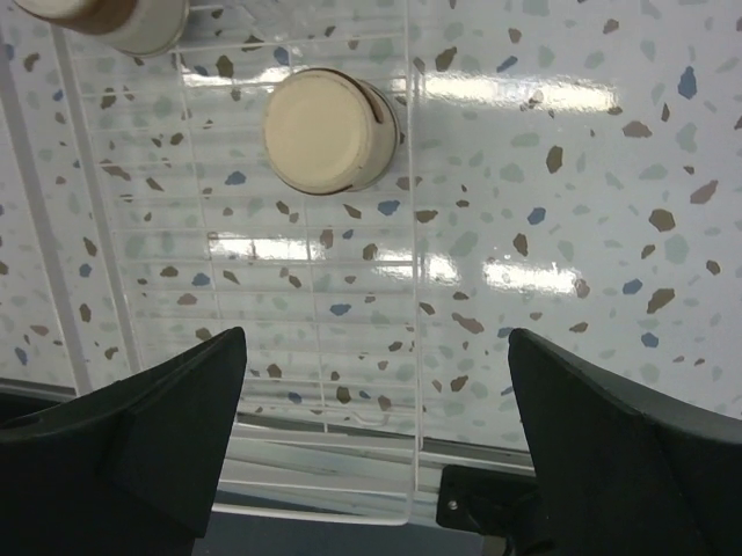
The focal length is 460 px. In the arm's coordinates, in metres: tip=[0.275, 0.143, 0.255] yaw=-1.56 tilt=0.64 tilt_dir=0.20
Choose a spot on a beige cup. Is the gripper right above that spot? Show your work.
Beige cup: at (331, 127)
Spot straight below the gripper: (420, 235)
Offset right in the picture ≈ -0.041 m
Offset up in the picture ≈ 0.076 m
Picture right, in the arm's axes = (cos(yaw), sin(yaw)) = (cos(-1.56), sin(-1.56)) = (0.011, -1.000)
Picture up, in the arm's axes = (-sin(yaw), cos(yaw)) = (1.000, 0.011)
Move = offset right · picture right + offset up · picture up = -0.041 · (0.011, -1.000) + 0.076 · (1.000, 0.011) = (0.076, 0.042) m
Target = tip + move = (0.275, 0.143) + (0.076, 0.042) = (0.351, 0.185) m
Distance to move = √(0.076² + 0.042²) = 0.087 m
Lined up (within 0.02 m)? 0.087 ≥ 0.02, so no
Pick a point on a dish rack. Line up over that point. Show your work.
Dish rack: at (220, 248)
Spot straight below the gripper: (420, 235)
Offset right in the picture ≈ -0.181 m
Offset up in the picture ≈ -0.015 m
Picture right, in the arm's axes = (cos(yaw), sin(yaw)) = (cos(-1.56), sin(-1.56)) = (0.011, -1.000)
Picture up, in the arm's axes = (-sin(yaw), cos(yaw)) = (1.000, 0.011)
Move = offset right · picture right + offset up · picture up = -0.181 · (0.011, -1.000) + (-0.015) · (1.000, 0.011) = (-0.017, 0.181) m
Target = tip + move = (0.275, 0.143) + (-0.017, 0.181) = (0.258, 0.324) m
Distance to move = √((-0.017)² + 0.181²) = 0.182 m
Lined up already (within 0.02 m)? 0.182 ≥ 0.02, so no
